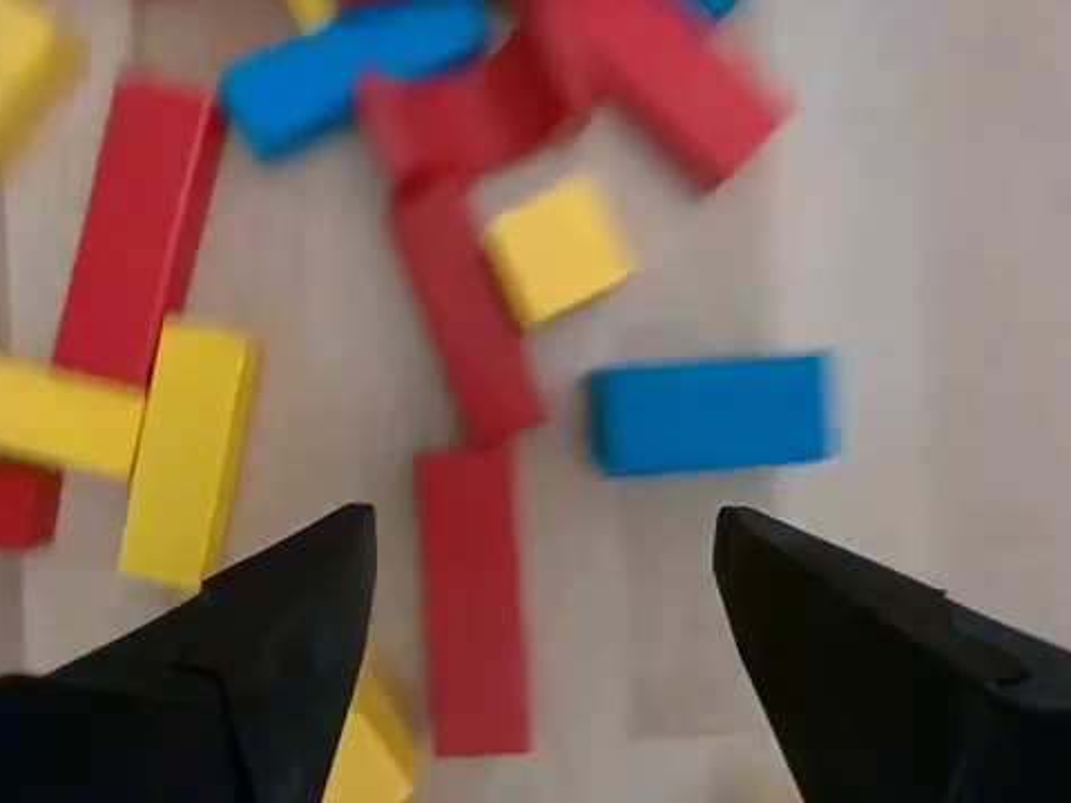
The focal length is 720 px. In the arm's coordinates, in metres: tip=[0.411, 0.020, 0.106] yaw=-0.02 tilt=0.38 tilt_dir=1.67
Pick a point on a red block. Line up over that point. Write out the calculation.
Red block: at (462, 478)
Where the gripper would land: (538, 474)
Gap right in the image ≈ -0.022 m
Gap up in the image ≈ 0.000 m
Image right, in the arm's axes = (cos(yaw), sin(yaw)) = (cos(-0.02), sin(-0.02)) = (1.000, -0.020)
Image up, in the arm's axes = (-sin(yaw), cos(yaw)) = (0.020, 1.000)
Move = gap right × image right + gap up × image up = -0.022 × (1.000, -0.020) + 0.000 × (0.020, 1.000) = (-0.022, 0.000) m
New position = tip + move = (0.411, 0.020) + (-0.022, 0.000) = (0.389, 0.020) m
Distance to move = √((-0.022)² + 0.000²) = 0.022 m
Lined up before moving (within 0.02 m)? 0.022 ≥ 0.02, so no
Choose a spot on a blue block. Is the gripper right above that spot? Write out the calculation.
Blue block: at (710, 413)
Where the gripper would land: (538, 474)
Gap right in the image ≈ 0.046 m
Gap up in the image ≈ 0.018 m
Image right, in the arm's axes = (cos(yaw), sin(yaw)) = (cos(-0.02), sin(-0.02)) = (1.000, -0.020)
Image up, in the arm's axes = (-sin(yaw), cos(yaw)) = (0.020, 1.000)
Move = gap right × image right + gap up × image up = 0.046 × (1.000, -0.020) + 0.018 × (0.020, 1.000) = (0.046, 0.017) m
New position = tip + move = (0.411, 0.020) + (0.046, 0.017) = (0.457, 0.037) m
Distance to move = √(0.046² + 0.017²) = 0.049 m
Lined up (within 0.02 m)? 0.049 ≥ 0.02, so no
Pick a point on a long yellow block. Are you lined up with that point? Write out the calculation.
Long yellow block: at (204, 371)
Where the gripper would land: (538, 474)
Gap right in the image ≈ -0.097 m
Gap up in the image ≈ 0.030 m
Image right, in the arm's axes = (cos(yaw), sin(yaw)) = (cos(-0.02), sin(-0.02)) = (1.000, -0.020)
Image up, in the arm's axes = (-sin(yaw), cos(yaw)) = (0.020, 1.000)
Move = gap right × image right + gap up × image up = -0.097 × (1.000, -0.020) + 0.030 × (0.020, 1.000) = (-0.096, 0.032) m
New position = tip + move = (0.411, 0.020) + (-0.096, 0.032) = (0.315, 0.052) m
Distance to move = √((-0.096)² + 0.032²) = 0.101 m
Lined up (within 0.02 m)? 0.101 ≥ 0.02, so no
